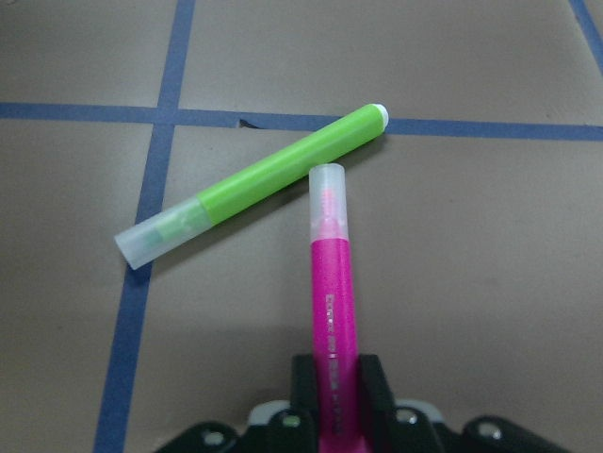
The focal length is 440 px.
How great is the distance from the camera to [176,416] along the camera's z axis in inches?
6.04

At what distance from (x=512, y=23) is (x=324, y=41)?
116 millimetres

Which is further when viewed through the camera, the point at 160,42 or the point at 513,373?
the point at 160,42

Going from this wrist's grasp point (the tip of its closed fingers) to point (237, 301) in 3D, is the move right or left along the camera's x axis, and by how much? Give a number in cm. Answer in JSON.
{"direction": "left", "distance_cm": 3.8}

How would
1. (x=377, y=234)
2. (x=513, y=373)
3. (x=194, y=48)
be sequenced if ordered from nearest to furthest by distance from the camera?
1. (x=513, y=373)
2. (x=377, y=234)
3. (x=194, y=48)

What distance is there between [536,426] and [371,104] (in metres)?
0.149

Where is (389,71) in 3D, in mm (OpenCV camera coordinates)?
(47, -84, 237)

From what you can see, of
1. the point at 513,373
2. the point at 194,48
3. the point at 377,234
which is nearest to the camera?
the point at 513,373

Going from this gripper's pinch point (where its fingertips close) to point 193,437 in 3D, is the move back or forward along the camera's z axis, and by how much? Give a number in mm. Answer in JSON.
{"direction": "back", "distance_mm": 54}

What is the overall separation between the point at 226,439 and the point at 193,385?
58 mm

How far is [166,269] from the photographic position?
0.178 metres

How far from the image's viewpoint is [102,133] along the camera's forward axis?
207mm

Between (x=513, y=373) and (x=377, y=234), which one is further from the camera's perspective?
(x=377, y=234)

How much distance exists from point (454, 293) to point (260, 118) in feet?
0.401

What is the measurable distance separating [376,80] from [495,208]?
91mm

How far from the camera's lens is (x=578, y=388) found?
0.166 meters

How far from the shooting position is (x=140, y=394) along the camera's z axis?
15.6 cm

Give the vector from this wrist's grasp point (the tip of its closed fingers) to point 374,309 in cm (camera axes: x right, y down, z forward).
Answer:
(1.7, -2.5, 1.5)

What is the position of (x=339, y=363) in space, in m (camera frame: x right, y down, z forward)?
(0.012, 0.046, 0.148)

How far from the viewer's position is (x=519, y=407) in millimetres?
161

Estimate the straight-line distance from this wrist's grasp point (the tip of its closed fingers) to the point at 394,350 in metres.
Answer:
0.027

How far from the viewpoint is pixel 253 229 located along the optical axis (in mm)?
189

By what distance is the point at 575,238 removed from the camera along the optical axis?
0.196 metres

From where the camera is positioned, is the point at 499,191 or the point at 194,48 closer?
the point at 499,191

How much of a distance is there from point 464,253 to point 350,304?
2.42 inches

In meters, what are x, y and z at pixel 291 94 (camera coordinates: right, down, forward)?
(-0.006, -0.068, 0.225)

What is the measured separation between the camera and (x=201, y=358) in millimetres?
163
